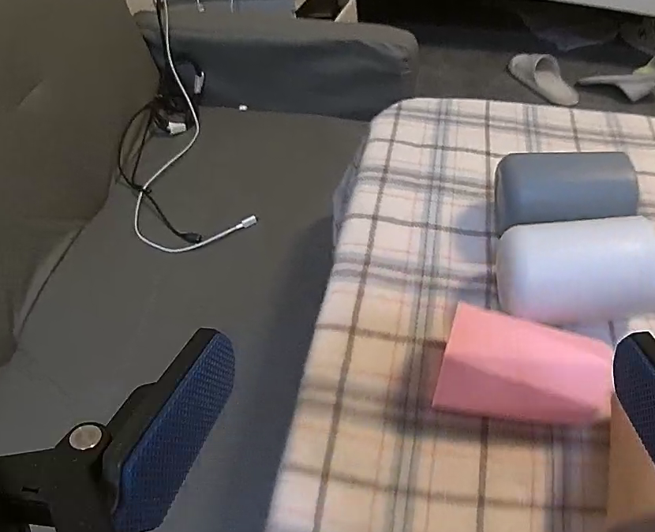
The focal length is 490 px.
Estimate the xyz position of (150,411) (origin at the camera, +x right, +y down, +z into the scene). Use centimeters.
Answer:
(-3.5, 2.8, 8.6)

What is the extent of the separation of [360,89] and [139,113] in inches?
16.41

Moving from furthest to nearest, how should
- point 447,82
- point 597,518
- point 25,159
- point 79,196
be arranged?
point 447,82, point 79,196, point 25,159, point 597,518

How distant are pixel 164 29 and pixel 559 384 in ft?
2.931

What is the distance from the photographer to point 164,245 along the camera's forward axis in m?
0.688

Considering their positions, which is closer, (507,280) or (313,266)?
(507,280)

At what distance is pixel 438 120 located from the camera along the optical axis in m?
0.470

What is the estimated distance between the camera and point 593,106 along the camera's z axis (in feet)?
3.975

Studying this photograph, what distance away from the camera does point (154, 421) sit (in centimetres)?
8.4

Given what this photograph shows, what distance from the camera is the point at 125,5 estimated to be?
2.472 feet

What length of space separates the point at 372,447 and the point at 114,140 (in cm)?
71.9

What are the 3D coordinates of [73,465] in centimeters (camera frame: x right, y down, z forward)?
(-4.5, 3.5, 7.0)

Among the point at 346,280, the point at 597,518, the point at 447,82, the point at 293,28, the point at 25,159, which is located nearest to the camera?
the point at 597,518

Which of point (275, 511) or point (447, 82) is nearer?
point (275, 511)

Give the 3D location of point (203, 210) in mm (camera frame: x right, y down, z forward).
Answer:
(-190, -80, 723)

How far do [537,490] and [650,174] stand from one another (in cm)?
31.9

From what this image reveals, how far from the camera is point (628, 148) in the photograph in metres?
0.408

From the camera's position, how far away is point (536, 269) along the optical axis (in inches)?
10.69

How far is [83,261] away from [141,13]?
52.4 centimetres

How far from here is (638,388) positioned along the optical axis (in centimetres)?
8.8

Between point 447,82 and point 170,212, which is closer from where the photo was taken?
point 170,212

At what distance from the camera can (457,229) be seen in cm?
38.0
